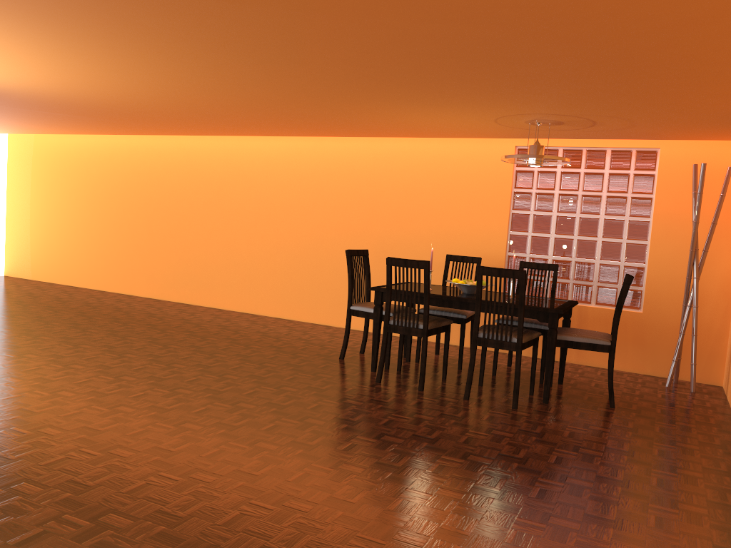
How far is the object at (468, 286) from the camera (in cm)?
429.5
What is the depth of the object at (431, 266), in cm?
432.2
